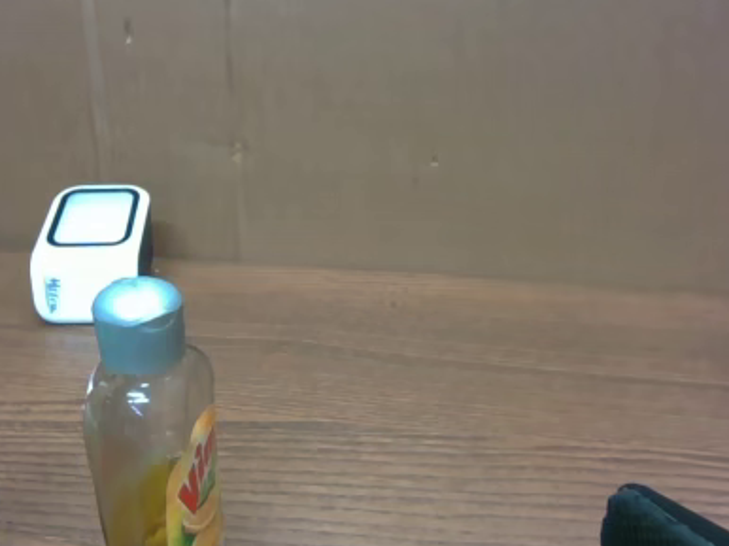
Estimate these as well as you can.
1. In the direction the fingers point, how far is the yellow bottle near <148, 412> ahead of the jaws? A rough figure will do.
11 cm
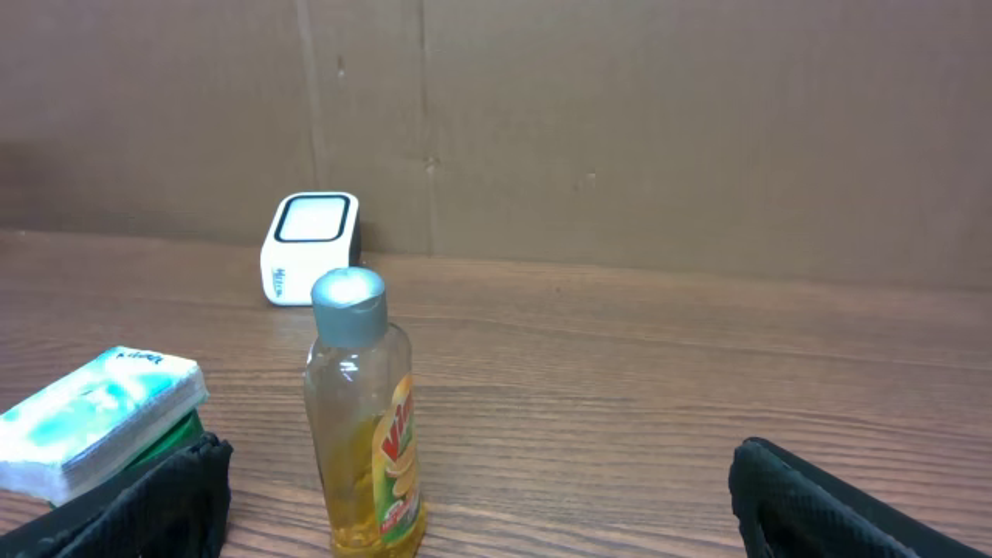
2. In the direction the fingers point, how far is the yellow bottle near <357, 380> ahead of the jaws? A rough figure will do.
11 cm
